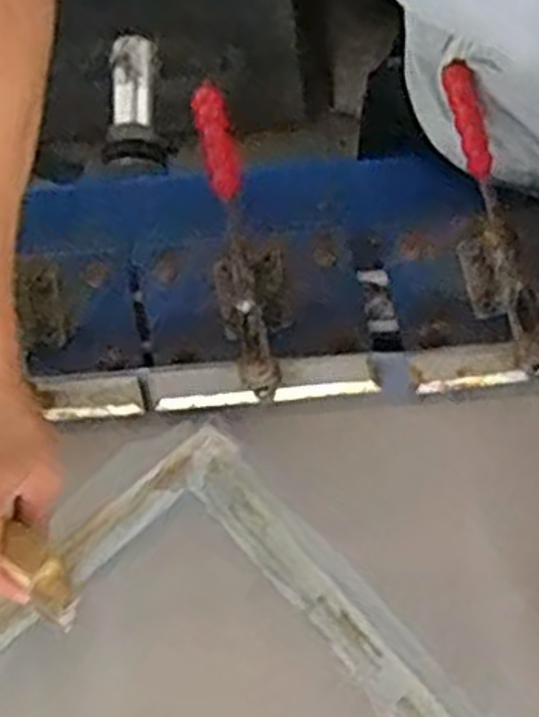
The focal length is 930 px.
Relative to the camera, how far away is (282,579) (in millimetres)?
568

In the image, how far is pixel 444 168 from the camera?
2.163 feet

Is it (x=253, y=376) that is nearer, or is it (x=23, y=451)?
(x=23, y=451)

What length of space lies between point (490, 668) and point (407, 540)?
0.09 m

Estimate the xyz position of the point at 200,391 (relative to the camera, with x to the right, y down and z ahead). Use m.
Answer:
(-0.043, 0.023, 0.622)

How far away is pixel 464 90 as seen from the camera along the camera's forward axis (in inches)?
23.85

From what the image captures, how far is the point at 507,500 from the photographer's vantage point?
1.890 feet

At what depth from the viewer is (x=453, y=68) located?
0.61 meters

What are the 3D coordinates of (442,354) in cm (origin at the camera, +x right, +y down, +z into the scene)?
(11.4, -0.2, 60.3)

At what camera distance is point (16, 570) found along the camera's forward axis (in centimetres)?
49.3

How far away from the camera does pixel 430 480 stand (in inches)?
23.17

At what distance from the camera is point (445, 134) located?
0.66 meters

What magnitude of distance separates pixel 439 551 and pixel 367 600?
5.5 centimetres

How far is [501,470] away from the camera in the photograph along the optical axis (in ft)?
1.92

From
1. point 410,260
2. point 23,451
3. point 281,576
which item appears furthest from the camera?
point 410,260

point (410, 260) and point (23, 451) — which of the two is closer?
point (23, 451)

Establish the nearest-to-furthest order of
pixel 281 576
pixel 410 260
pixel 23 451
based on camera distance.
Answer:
pixel 23 451
pixel 281 576
pixel 410 260

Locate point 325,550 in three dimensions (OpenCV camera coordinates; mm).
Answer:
(36, 120, 572)

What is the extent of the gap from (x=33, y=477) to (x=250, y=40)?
1013mm

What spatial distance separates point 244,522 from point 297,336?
0.13 metres

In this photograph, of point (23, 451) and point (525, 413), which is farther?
point (525, 413)

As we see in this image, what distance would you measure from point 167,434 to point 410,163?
0.26 m
